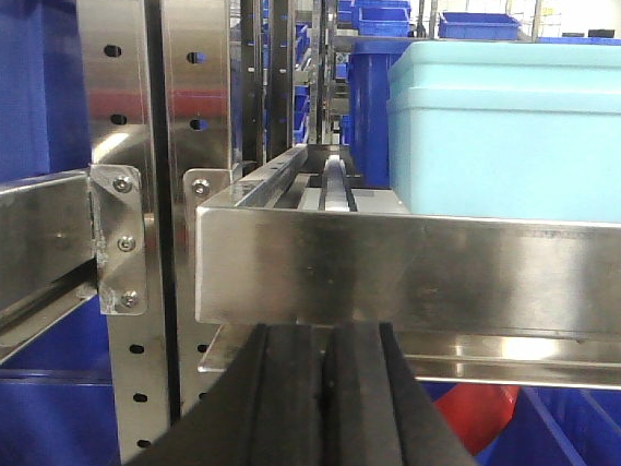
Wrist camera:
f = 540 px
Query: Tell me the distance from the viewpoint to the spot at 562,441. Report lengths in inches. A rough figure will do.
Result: 32 inches
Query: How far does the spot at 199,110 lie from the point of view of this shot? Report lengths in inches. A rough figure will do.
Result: 15 inches
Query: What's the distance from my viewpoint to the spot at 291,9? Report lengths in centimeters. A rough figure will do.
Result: 92 centimeters
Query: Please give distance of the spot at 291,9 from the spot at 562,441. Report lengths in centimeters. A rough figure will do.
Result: 81 centimeters
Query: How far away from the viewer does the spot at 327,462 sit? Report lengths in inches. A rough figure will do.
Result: 3 inches
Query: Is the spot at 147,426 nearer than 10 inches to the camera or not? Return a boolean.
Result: False
